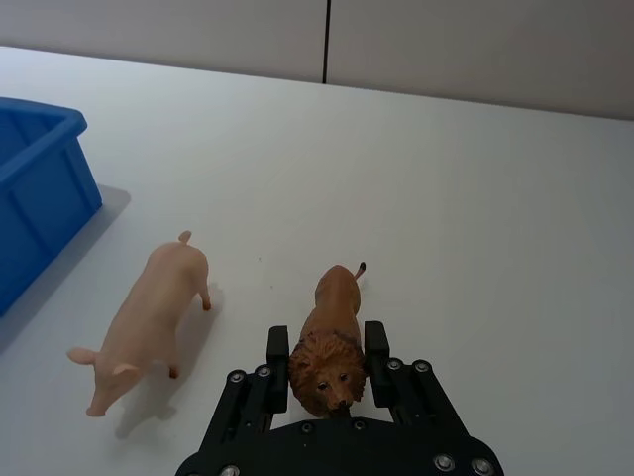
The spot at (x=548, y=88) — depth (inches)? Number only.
16.6
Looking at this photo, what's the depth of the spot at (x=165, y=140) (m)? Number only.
0.366
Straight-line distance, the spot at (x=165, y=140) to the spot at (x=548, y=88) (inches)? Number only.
16.0
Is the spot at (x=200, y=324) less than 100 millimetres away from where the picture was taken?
No
